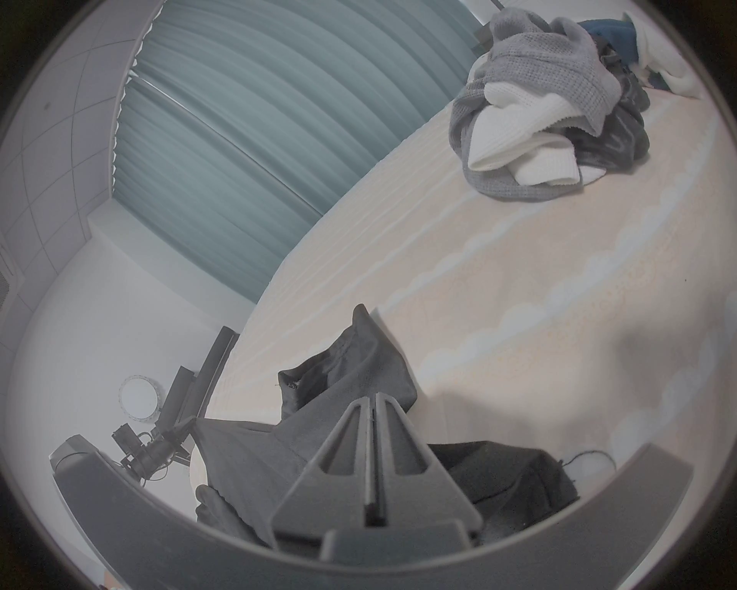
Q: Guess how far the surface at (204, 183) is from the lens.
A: Roughly 124cm
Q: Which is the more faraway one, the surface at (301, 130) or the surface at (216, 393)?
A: The surface at (301, 130)
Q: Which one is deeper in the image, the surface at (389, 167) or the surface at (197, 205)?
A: The surface at (197, 205)
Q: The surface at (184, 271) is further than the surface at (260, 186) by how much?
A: Roughly 49cm
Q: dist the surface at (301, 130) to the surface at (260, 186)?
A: Roughly 54cm
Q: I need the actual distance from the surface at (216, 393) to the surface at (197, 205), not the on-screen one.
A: Roughly 170cm
